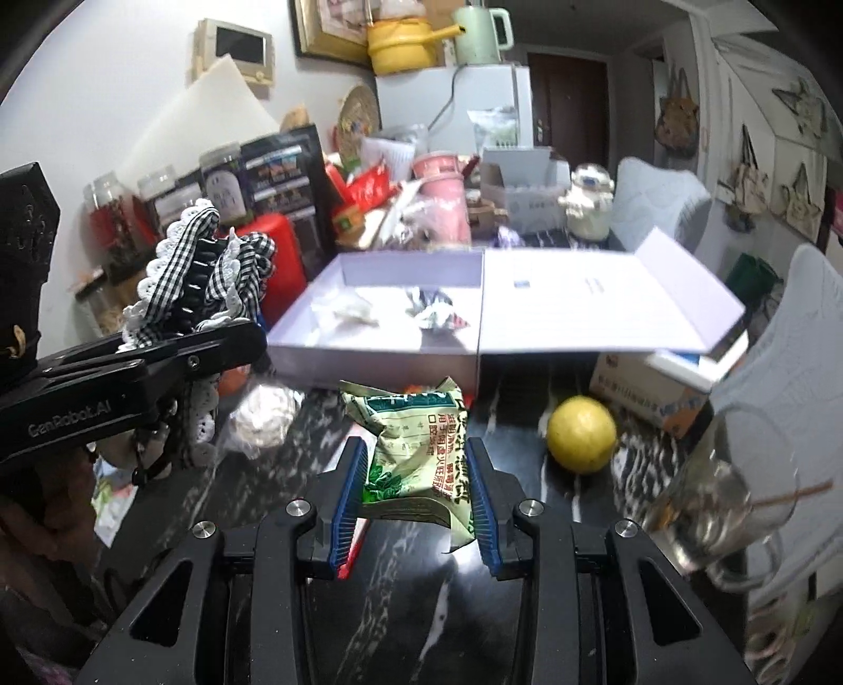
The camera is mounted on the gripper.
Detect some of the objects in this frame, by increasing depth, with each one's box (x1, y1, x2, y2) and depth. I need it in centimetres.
- yellow round fruit: [547, 396, 617, 474]; 20.6 cm
- white cardboard box: [590, 331, 748, 438]; 22.4 cm
- glass jar: [139, 165, 203, 239]; 24.9 cm
- white open box: [268, 230, 743, 393]; 28.2 cm
- clear plastic bag: [219, 377, 305, 459]; 28.9 cm
- glass jar: [200, 143, 252, 227]; 29.7 cm
- clear plastic bag: [311, 287, 378, 332]; 38.3 cm
- clear plastic bag: [403, 198, 471, 246]; 47.4 cm
- clear plastic bag: [467, 106, 518, 155]; 58.2 cm
- white cardboard box: [481, 148, 571, 233]; 64.0 cm

